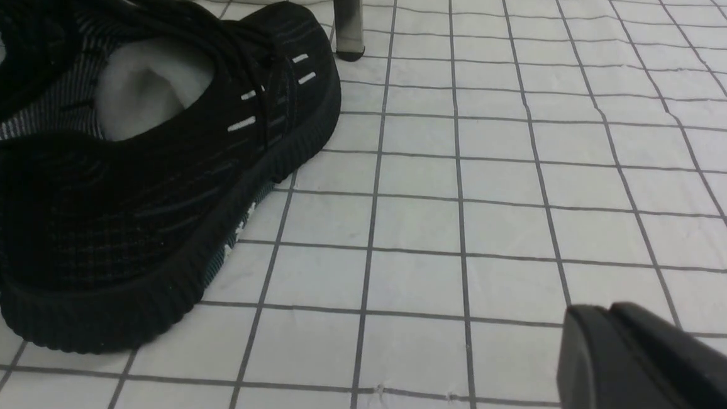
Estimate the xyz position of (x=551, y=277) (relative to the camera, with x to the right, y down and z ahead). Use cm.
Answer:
(9.4, 3.6, 28.3)

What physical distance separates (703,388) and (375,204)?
242mm

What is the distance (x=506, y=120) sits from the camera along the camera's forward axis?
14.97 inches

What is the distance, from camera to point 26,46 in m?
0.27

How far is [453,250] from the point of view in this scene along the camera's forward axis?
0.974ft

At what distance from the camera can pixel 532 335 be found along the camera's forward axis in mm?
258

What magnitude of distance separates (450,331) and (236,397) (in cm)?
9.8

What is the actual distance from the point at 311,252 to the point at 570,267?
13.2cm

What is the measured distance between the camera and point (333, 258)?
0.961 ft

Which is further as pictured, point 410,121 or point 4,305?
point 410,121

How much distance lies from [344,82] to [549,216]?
181 mm

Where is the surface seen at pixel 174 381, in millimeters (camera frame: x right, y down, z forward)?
(-80, 75, 243)

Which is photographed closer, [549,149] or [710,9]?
[549,149]

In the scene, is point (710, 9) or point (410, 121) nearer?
point (410, 121)

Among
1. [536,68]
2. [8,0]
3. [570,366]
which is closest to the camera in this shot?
[570,366]

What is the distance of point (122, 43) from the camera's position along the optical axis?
274mm

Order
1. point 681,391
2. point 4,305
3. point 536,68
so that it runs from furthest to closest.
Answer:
1. point 536,68
2. point 4,305
3. point 681,391

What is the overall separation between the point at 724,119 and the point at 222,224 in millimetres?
334

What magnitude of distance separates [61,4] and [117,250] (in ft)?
0.45

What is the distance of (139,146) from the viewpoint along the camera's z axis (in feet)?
0.74

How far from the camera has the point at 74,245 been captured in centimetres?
21.8

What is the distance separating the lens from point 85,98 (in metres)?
0.27

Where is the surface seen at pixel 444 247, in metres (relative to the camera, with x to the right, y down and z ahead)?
(0.042, 0.023, 0.298)
